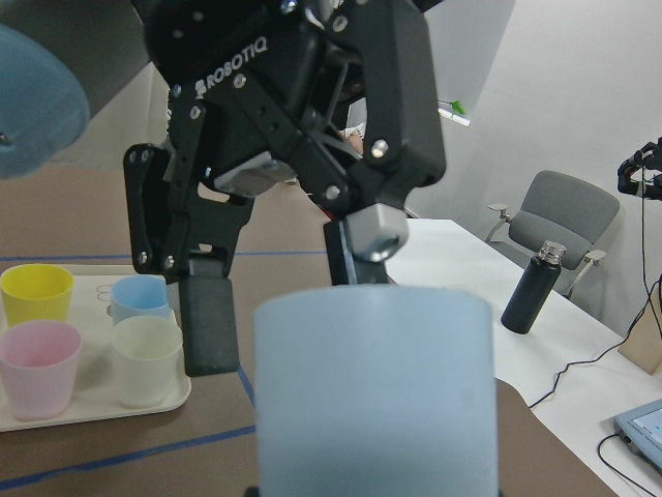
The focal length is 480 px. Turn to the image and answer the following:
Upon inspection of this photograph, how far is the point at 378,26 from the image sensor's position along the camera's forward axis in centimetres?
15.6

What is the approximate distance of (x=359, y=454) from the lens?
0.364ft

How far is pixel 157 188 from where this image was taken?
224 mm

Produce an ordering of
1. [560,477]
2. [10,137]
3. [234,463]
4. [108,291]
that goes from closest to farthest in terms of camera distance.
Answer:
1. [10,137]
2. [234,463]
3. [560,477]
4. [108,291]

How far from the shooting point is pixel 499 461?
0.618 meters

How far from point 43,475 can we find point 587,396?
965 millimetres

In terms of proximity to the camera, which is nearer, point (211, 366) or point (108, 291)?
point (211, 366)

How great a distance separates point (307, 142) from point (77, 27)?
127 millimetres

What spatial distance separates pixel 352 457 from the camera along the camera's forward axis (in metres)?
0.111

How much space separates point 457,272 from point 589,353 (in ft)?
1.252

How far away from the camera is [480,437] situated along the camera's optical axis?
0.119 meters

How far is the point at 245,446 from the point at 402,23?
0.496 meters

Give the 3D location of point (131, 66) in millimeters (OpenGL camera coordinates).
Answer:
(-100, 90, -239)

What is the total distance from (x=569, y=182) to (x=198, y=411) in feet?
7.958

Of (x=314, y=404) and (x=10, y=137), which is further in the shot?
(x=10, y=137)

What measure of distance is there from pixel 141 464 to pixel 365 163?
1.509 ft

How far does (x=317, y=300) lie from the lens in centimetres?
11.7

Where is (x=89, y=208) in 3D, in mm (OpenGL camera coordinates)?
(-470, 74, -925)

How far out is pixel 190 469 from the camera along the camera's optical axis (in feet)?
1.618

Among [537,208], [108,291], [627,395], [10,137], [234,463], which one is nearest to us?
[10,137]

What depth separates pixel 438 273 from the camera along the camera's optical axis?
1.317m

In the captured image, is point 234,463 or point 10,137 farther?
point 234,463

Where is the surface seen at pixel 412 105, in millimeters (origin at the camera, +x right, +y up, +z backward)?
(26, 45, -153)
